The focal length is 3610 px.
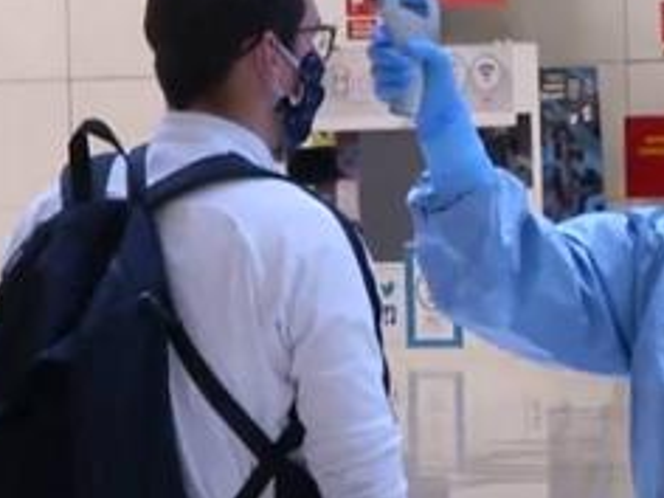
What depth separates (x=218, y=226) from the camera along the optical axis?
12.9 ft

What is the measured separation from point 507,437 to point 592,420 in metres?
1.16

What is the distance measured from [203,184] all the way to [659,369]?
0.71m

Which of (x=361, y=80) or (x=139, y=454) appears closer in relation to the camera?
(x=139, y=454)

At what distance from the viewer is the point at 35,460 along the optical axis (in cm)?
389

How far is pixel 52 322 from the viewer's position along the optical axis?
12.8 ft

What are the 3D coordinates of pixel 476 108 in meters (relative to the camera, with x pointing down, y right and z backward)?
(-1.02, 1.05, -26.15)

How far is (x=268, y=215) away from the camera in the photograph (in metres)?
3.93

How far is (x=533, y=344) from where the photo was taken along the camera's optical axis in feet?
15.0

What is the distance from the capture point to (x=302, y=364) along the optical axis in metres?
3.89

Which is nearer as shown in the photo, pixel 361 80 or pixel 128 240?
pixel 128 240

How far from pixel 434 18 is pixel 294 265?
2.22 ft

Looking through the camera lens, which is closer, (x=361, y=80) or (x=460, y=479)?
(x=460, y=479)

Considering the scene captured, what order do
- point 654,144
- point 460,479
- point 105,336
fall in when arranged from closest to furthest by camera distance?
point 105,336 < point 460,479 < point 654,144

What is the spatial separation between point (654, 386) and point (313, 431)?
2.14 ft

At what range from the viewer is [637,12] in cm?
2873

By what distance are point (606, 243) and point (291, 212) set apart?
0.74 meters

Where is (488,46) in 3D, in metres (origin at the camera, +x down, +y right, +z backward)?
(-1.47, 1.13, -26.13)

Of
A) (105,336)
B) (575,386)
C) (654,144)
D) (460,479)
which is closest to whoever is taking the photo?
(105,336)

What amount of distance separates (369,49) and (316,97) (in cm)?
36

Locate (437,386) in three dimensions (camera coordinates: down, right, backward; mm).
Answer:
(912, 698, -23932)

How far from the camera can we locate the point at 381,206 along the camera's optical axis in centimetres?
2601

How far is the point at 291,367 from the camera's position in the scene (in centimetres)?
392
